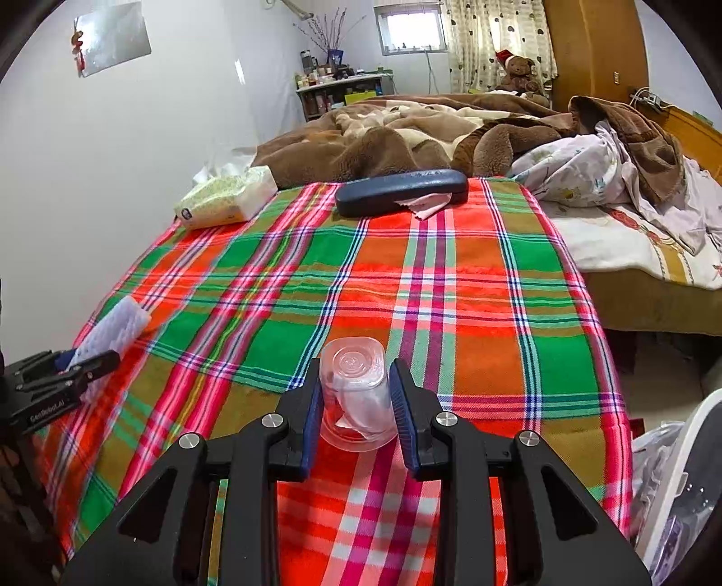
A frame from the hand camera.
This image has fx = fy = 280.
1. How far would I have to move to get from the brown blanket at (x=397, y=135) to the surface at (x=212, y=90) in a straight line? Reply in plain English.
The distance separating the brown blanket at (x=397, y=135) and the surface at (x=212, y=90) is roughly 135.3cm.
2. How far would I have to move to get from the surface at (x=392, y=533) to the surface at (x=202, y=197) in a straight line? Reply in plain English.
The distance separating the surface at (x=392, y=533) and the surface at (x=202, y=197) is roughly 41.9cm.
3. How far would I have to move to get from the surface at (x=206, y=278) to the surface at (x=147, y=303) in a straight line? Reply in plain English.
The distance separating the surface at (x=206, y=278) and the surface at (x=147, y=303) is roughly 8.9cm.
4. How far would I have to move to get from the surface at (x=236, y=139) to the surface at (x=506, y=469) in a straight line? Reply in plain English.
The distance separating the surface at (x=236, y=139) and the surface at (x=506, y=469) is roughly 177.7cm.
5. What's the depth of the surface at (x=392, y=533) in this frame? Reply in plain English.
The surface at (x=392, y=533) appears at a camera distance of 9.2cm.
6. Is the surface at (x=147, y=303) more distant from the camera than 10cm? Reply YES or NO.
YES
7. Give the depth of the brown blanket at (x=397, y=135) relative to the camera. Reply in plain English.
The brown blanket at (x=397, y=135) sits 45.0cm from the camera.
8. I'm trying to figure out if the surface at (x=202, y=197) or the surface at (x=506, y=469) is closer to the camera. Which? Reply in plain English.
In the depth comparison of the surface at (x=202, y=197) and the surface at (x=506, y=469), the closer one is the surface at (x=506, y=469).
